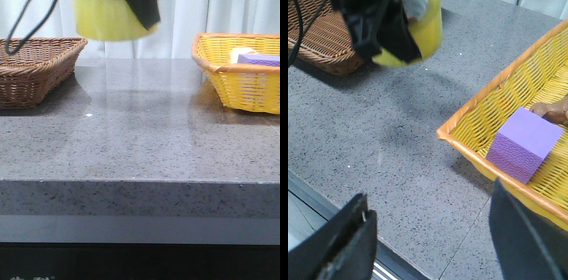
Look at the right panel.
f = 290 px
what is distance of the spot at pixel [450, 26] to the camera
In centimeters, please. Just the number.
63.0
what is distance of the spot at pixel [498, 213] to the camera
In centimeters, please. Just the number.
10.3
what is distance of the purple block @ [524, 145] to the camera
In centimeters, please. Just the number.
32.7
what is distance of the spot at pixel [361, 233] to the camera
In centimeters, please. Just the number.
9.6
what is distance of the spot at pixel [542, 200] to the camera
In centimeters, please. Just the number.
28.3
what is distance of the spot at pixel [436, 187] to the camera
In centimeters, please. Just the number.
37.3
